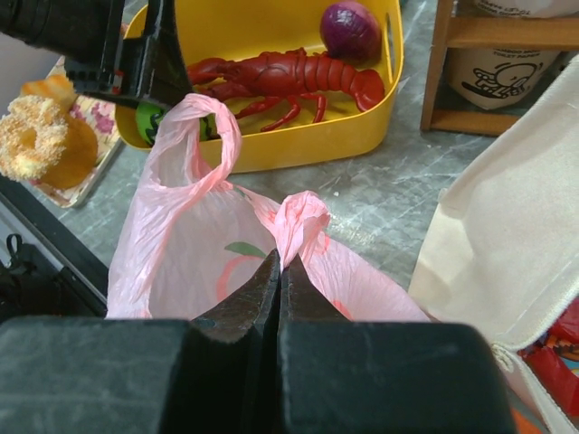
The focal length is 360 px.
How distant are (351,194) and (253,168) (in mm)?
122

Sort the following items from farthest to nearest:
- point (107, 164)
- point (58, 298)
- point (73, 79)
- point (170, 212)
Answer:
point (107, 164) → point (58, 298) → point (73, 79) → point (170, 212)

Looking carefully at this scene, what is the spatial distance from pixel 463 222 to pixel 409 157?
10.9 centimetres

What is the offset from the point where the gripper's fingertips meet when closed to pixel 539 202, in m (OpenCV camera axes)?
(0.141, -0.026, 0.047)

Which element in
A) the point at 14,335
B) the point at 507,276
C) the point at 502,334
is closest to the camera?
the point at 14,335

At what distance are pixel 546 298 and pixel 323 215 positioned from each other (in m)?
0.095

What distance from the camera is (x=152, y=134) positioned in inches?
14.60

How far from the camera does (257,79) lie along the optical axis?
41.5 cm

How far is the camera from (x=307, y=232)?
0.481ft

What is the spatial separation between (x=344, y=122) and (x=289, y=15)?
21.1 cm

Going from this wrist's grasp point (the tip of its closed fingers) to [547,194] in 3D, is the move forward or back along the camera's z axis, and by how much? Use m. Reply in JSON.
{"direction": "forward", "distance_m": 0.040}

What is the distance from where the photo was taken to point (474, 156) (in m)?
0.398

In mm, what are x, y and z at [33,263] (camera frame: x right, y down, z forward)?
(-387, 71, 516)

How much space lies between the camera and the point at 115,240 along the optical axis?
0.498 metres

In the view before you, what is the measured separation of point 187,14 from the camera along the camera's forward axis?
1.437ft

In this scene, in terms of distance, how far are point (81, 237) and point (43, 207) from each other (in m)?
0.099

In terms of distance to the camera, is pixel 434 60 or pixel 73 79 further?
pixel 73 79

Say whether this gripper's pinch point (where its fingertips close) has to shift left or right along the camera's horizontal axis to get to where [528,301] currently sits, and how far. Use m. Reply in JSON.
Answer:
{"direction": "right", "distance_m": 0.109}

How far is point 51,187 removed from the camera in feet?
1.779

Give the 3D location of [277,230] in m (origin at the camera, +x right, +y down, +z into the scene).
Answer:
(-0.008, 0.006, 0.147)

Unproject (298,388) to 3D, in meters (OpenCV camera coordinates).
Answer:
(0.000, 0.015, 0.030)

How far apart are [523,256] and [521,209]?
0.028 m

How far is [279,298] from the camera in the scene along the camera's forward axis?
9.7 centimetres

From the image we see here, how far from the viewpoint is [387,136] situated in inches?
16.95

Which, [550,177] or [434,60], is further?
[434,60]

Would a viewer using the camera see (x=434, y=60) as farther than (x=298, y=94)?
No

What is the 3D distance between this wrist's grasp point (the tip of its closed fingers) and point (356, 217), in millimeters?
278
